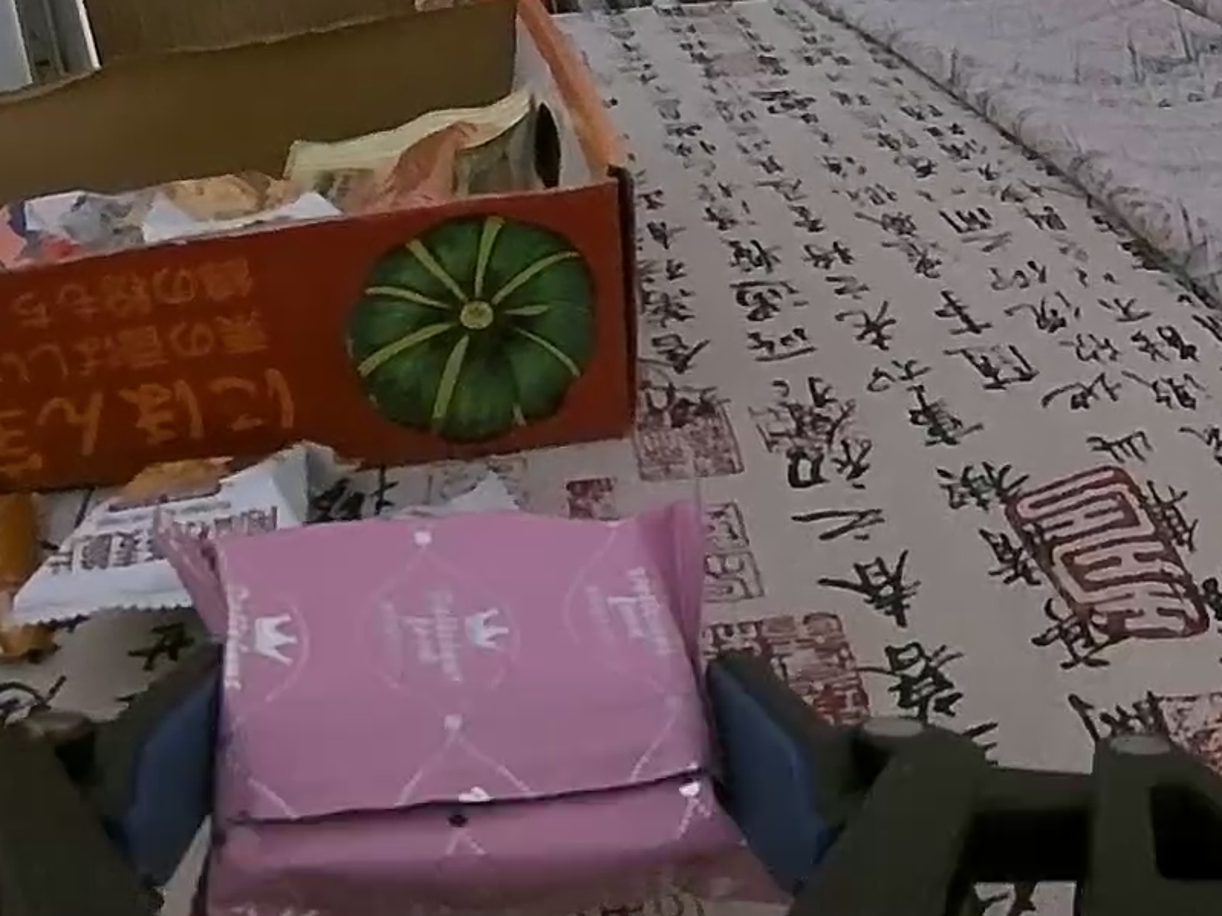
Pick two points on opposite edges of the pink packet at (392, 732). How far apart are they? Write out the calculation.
Actual span ~ 5.4 cm
Edges: (219, 761), (697, 682)
Span in pixels = sqrt((697 - 219)**2 + (761 - 682)**2) = 484 px
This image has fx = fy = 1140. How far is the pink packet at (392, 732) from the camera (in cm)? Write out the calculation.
Depth = focal length * actual span / span in pixels = 1140 * 5.4 / 484 = 12.7 cm
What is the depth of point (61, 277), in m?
0.251
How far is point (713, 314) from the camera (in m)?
0.340
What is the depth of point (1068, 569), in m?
0.220
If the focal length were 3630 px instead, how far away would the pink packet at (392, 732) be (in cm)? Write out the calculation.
Depth = focal length * actual span / span in pixels = 3630 * 5.4 / 484 = 40.5 cm
